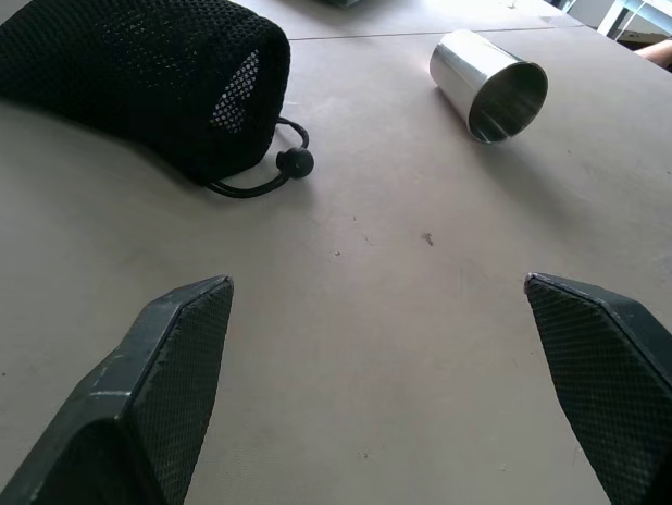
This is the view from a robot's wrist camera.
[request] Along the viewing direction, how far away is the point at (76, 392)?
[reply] about 5.9cm
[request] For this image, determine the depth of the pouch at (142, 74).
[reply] about 18.3cm
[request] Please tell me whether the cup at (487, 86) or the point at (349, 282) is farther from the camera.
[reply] the cup at (487, 86)
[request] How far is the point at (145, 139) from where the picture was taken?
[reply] about 19.6cm
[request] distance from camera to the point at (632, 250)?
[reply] about 25.0cm
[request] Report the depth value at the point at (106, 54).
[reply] about 18.5cm
